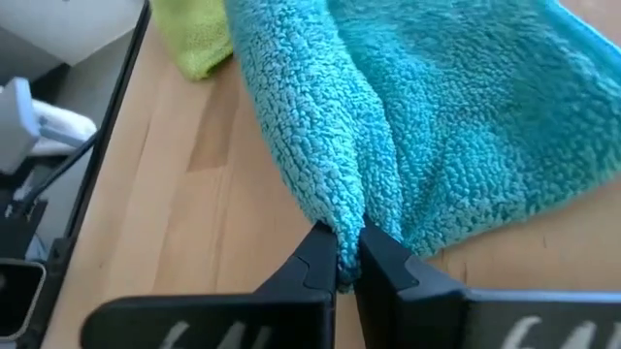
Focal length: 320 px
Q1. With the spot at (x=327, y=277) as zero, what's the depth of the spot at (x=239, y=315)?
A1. About -2.9 centimeters.

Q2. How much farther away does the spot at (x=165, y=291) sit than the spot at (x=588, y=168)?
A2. About 5.2 centimeters.

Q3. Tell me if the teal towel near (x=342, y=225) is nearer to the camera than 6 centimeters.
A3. No.

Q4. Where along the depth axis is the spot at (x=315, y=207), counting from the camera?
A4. About 9.8 centimeters.

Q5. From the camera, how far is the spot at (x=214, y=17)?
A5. About 17.6 centimeters.

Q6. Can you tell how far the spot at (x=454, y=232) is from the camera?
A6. About 9.3 centimeters.

